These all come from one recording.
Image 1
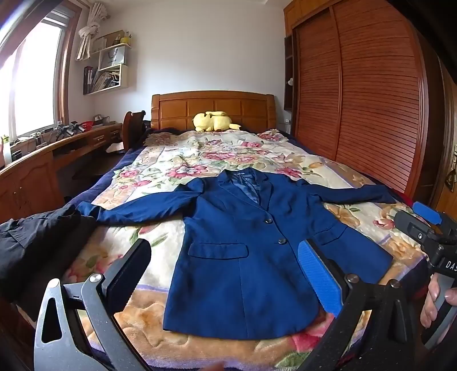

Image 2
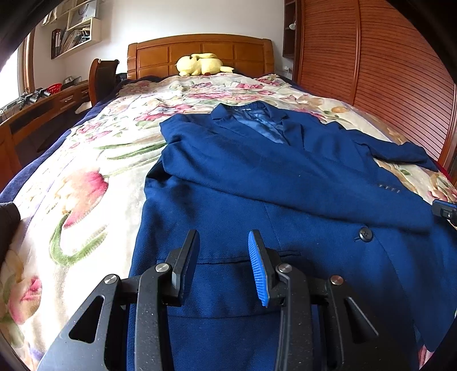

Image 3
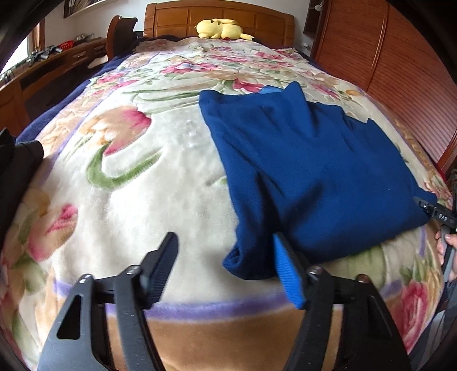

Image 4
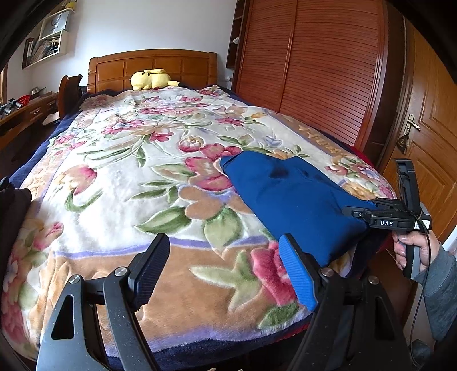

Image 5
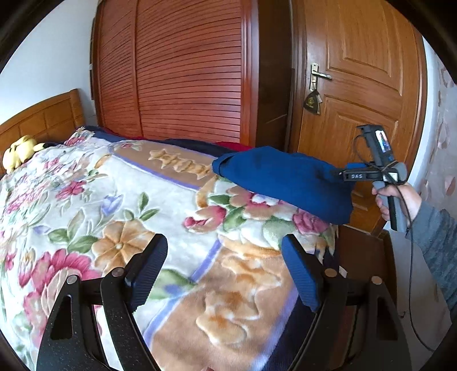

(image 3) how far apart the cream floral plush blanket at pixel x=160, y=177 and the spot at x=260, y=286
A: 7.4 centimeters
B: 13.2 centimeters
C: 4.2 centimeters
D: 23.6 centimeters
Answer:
B: 13.2 centimeters
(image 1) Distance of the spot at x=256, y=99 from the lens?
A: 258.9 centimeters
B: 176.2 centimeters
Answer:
B: 176.2 centimeters
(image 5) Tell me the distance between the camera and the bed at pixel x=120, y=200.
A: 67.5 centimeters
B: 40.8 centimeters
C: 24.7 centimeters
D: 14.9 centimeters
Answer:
B: 40.8 centimeters
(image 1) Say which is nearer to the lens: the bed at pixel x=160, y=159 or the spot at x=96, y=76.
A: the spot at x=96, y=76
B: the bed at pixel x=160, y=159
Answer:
B: the bed at pixel x=160, y=159
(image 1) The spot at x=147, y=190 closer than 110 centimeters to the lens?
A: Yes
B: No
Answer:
A: Yes
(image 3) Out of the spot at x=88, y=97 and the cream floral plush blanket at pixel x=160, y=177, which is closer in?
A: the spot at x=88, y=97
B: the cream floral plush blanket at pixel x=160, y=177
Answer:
B: the cream floral plush blanket at pixel x=160, y=177
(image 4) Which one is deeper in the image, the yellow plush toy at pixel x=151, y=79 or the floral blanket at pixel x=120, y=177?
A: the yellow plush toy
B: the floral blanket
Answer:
A: the yellow plush toy
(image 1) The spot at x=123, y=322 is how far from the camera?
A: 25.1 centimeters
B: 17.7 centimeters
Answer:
B: 17.7 centimeters
